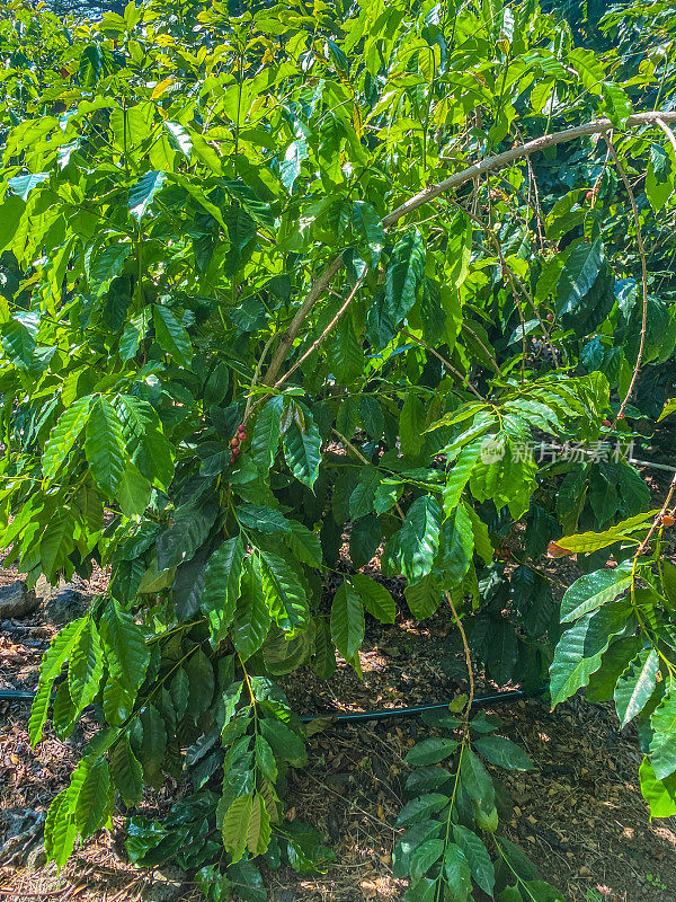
| object width the small rock at [62, 601] | 0.09 m. |
| closer to camera (the small rock at [62, 601] vs the green leaf at [51, 674]) | The green leaf. |
